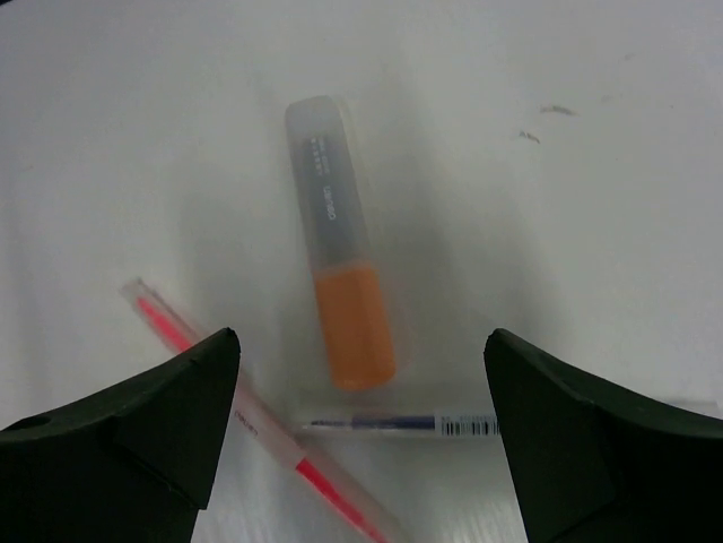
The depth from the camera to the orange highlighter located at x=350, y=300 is 16.0 cm.
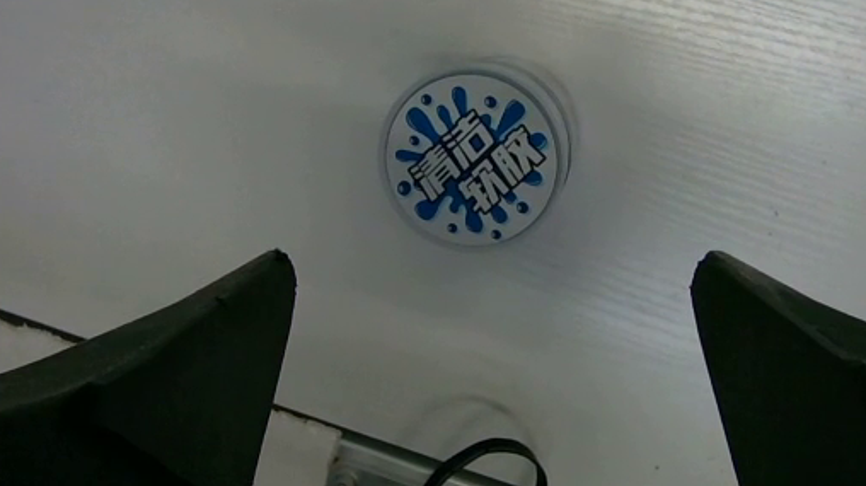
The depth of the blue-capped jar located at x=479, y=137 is 22.0 cm.
